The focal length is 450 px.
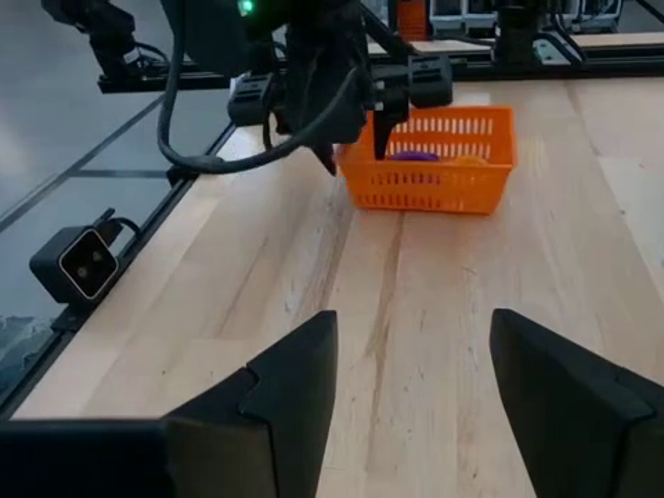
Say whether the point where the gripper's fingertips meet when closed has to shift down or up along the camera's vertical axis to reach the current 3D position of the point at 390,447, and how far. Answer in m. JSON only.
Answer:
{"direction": "down", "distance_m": 0.091}

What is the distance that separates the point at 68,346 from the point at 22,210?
2.166 m

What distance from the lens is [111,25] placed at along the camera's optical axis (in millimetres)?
685

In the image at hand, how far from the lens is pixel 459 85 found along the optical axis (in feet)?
2.010

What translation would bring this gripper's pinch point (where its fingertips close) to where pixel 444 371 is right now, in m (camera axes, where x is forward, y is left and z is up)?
(0.168, -0.051, -0.058)

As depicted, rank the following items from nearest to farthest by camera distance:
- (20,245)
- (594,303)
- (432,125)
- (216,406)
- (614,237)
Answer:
(216,406), (594,303), (614,237), (432,125), (20,245)

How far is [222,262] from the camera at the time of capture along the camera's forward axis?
15.30 inches

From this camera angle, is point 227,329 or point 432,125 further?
point 432,125

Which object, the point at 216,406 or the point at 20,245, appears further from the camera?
the point at 20,245

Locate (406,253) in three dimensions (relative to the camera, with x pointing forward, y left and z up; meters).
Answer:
(0.364, -0.061, -0.004)

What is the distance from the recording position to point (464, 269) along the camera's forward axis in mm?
342

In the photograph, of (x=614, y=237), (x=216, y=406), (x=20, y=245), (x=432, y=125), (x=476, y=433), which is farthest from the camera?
(x=20, y=245)

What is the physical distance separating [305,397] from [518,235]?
332 millimetres

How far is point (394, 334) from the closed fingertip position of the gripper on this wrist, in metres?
0.202

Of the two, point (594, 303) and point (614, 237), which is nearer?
point (594, 303)

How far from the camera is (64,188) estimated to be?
2272mm

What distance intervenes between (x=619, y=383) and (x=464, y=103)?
1.831 ft

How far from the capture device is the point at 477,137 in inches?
16.83

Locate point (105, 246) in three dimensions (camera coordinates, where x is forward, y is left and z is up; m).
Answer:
(0.374, 0.181, 0.002)

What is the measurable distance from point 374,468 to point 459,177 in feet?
0.746

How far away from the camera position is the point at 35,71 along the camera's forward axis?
3.795 m

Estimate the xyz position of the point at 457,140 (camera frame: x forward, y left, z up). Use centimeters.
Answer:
(43.5, -12.5, 10.8)

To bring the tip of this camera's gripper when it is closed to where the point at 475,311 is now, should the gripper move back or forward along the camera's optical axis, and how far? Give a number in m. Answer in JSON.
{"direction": "forward", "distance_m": 0.200}

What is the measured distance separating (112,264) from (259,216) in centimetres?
13.0

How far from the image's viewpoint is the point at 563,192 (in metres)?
0.397

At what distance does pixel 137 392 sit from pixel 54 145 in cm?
285.3

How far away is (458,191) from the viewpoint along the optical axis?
0.369 meters
